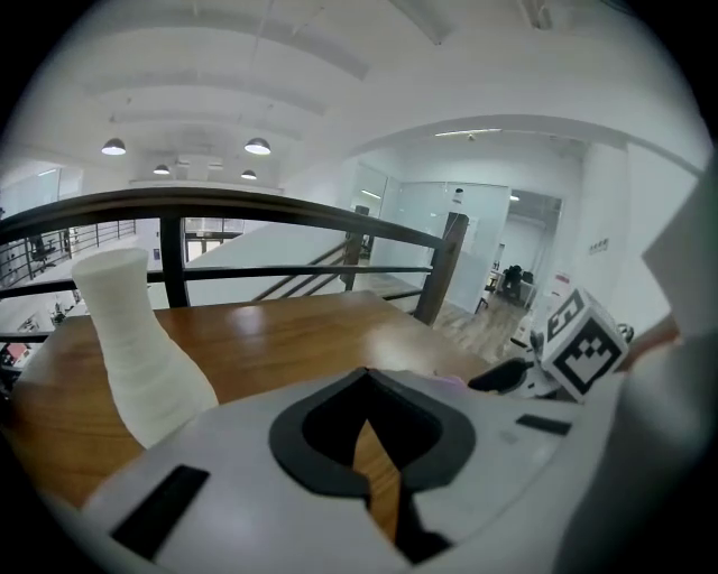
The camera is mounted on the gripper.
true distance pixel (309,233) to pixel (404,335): 1.9 m
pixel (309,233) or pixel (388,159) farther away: pixel (388,159)
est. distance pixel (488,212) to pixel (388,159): 2.4 m
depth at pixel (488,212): 2.4 m
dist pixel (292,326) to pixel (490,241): 3.3 m
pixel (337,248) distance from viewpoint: 2.3 m
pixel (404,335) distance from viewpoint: 0.4 m
